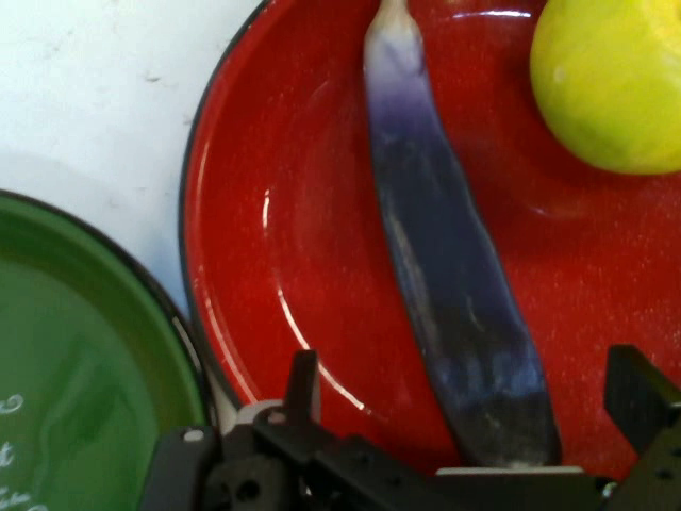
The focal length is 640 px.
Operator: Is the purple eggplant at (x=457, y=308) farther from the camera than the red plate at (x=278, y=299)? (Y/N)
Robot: N
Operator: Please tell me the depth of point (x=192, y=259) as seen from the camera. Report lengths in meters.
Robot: 0.238 meters
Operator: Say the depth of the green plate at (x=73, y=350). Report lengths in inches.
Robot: 10.3 inches
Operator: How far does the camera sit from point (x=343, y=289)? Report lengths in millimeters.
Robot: 265 millimeters
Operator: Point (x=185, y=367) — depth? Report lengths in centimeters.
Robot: 23.4 centimeters
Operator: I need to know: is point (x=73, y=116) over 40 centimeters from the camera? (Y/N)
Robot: N
